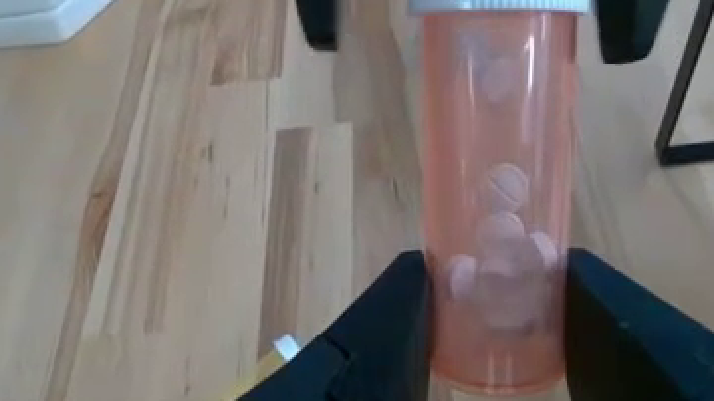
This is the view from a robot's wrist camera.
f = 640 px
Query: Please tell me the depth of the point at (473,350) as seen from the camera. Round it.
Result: ~10 cm.
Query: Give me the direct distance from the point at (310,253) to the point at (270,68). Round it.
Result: ~13 cm.
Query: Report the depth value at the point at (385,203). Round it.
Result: ~33 cm.
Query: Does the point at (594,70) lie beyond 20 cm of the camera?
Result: Yes.
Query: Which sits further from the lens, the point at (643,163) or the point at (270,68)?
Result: The point at (270,68).
